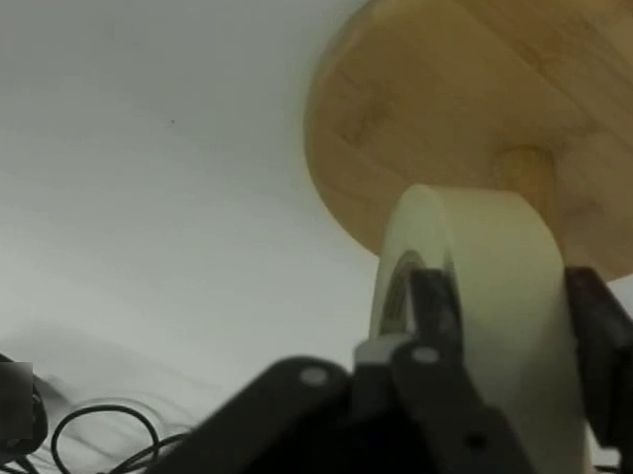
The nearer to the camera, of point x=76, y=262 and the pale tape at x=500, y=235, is the pale tape at x=500, y=235.
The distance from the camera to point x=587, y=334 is fifteen centimetres.
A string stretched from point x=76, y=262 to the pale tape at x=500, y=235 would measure twenty-seven centimetres.
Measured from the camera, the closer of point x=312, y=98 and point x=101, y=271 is point x=312, y=98.
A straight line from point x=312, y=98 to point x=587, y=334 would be fifteen centimetres long.
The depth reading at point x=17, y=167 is thirty-four centimetres.
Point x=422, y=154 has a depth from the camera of twenty-seven centimetres.
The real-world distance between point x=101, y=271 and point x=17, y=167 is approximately seven centimetres.
